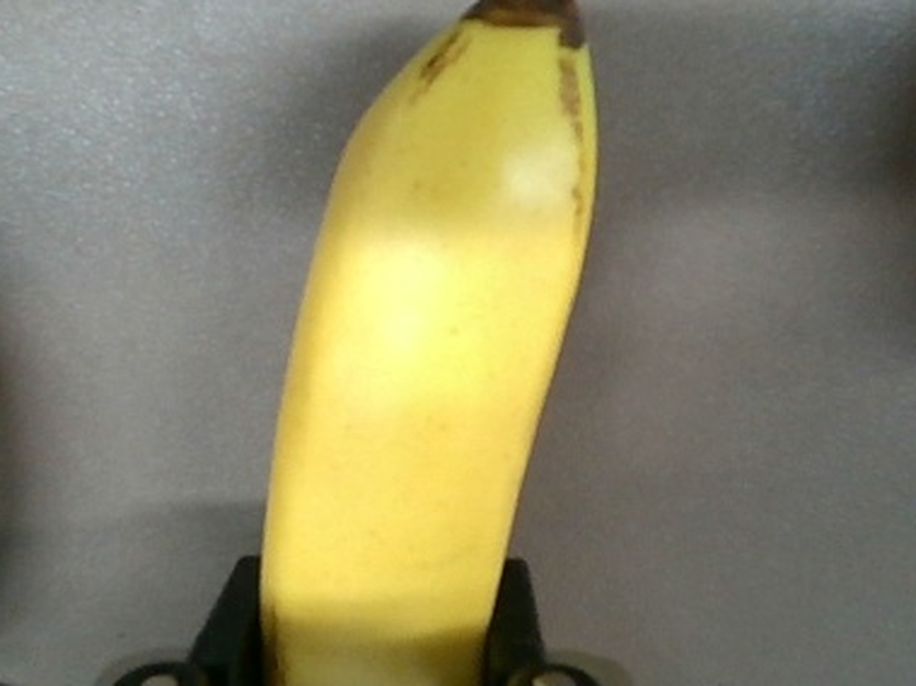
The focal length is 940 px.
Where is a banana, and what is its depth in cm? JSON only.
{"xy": [448, 254], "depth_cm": 12.4}
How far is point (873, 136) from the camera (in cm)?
15.2
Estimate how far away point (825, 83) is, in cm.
15.1
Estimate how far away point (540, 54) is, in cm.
12.7
